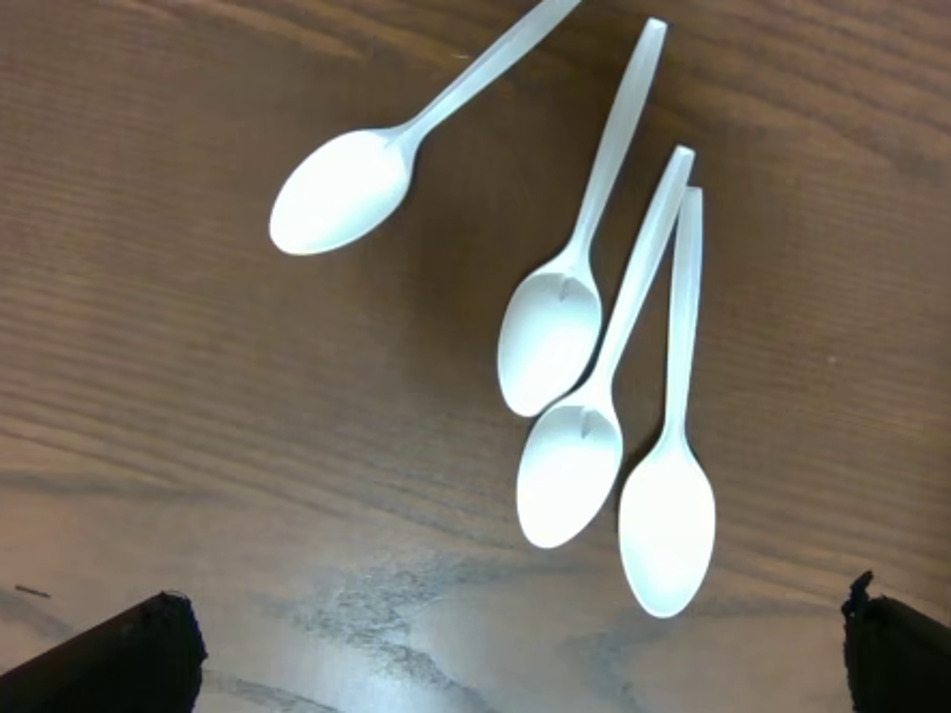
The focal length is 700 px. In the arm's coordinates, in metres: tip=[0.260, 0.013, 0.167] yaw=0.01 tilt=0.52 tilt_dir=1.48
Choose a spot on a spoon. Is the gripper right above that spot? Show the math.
Spoon: at (569, 462)
Spot straight below the gripper: (483, 503)
Offset right in the picture ≈ 0.033 m
Offset up in the picture ≈ 0.017 m
Picture right, in the arm's axes = (cos(yaw), sin(yaw)) = (cos(0.01), sin(0.01)) = (1.000, 0.010)
Picture up, in the arm's axes = (-sin(yaw), cos(yaw)) = (-0.010, 1.000)
Move = offset right · picture right + offset up · picture up = 0.033 · (1.000, 0.010) + 0.017 · (-0.010, 1.000) = (0.033, 0.017) m
Goal = tip + move = (0.260, 0.013) + (0.033, 0.017) = (0.293, 0.030) m
Distance to move = √(0.033² + 0.017²) = 0.037 m
Lined up (within 0.02 m)? 0.037 ≥ 0.02, so no
